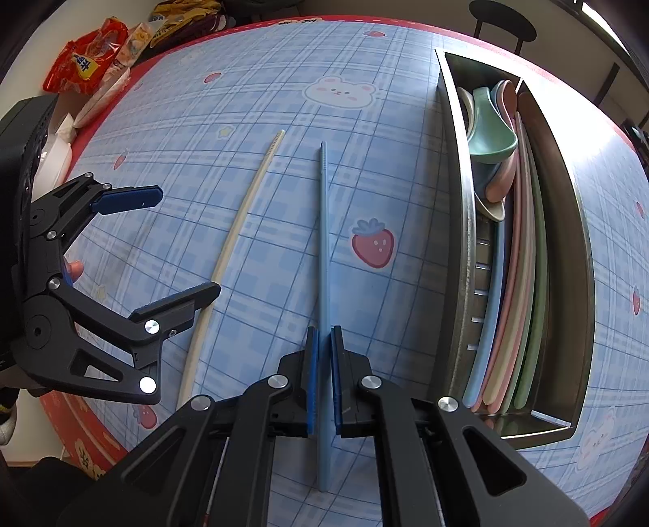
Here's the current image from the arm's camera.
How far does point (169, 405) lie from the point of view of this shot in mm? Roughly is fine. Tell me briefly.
Around 132 millimetres.
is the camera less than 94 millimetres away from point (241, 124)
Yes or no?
no
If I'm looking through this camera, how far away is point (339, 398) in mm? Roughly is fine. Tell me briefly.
I'd say 77 millimetres.
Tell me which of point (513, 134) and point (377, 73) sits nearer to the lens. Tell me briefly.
Going with point (513, 134).
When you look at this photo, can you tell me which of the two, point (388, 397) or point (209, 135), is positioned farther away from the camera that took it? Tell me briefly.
Point (209, 135) is further away.
